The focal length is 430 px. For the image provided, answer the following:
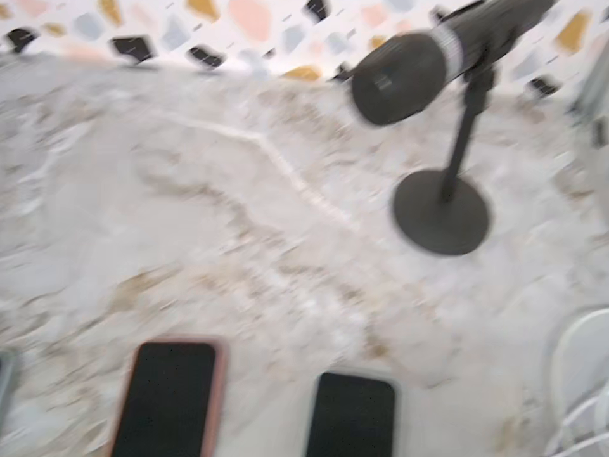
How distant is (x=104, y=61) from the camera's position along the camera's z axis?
0.640 meters

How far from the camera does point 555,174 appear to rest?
51.3 cm

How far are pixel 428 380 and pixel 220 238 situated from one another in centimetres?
24.3

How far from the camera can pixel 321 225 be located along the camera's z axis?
46.1 centimetres

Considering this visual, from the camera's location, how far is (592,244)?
1.452 ft

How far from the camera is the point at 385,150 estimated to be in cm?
53.7

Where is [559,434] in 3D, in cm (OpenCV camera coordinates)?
(21.3, 16.0, 31.8)

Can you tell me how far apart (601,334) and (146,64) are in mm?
643

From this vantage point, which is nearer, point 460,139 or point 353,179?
point 460,139

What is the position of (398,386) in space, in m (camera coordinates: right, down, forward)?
(0.082, 0.128, 0.349)

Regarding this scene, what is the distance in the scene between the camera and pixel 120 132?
21.57 inches

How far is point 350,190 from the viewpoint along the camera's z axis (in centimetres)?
49.3

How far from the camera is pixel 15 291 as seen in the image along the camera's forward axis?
41.2 cm

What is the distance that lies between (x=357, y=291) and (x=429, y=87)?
0.660 feet

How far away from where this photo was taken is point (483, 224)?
0.444 meters

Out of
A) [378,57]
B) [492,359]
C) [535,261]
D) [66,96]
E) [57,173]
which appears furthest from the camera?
[66,96]

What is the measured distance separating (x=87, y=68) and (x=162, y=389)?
456 mm

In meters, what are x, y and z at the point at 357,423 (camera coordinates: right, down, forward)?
(0.043, 0.144, 0.321)

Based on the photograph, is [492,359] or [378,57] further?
[492,359]

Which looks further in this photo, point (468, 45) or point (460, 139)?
point (460, 139)

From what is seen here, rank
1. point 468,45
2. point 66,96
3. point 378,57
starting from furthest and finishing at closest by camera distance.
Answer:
point 66,96 > point 468,45 > point 378,57

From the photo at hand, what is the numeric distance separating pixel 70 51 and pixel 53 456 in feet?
1.696

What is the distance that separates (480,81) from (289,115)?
0.278 meters
